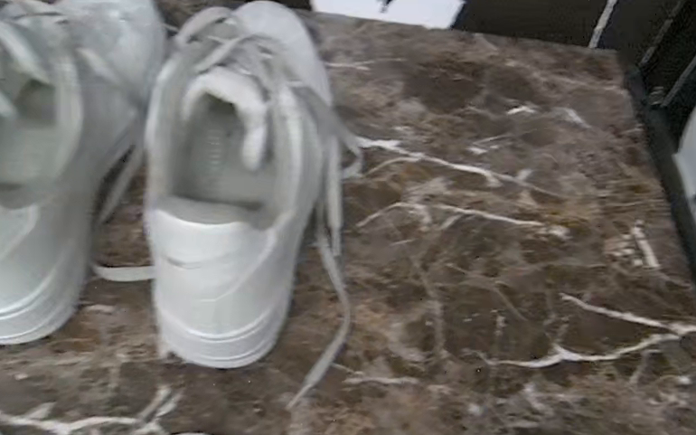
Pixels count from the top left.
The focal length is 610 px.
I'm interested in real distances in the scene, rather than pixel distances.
How far does pixel column 200, row 90 sit from pixel column 12, row 106?
10.9 cm
Tell me how far into the scene pixel column 244, row 43 sits, measured from the camera.
36.3 cm
How far away does pixel column 200, row 90 sit from the point where this was shot?
34.2 cm
Which sits closer to the camera, pixel column 485, row 386 or pixel column 634, row 262, in this frame?
pixel column 485, row 386
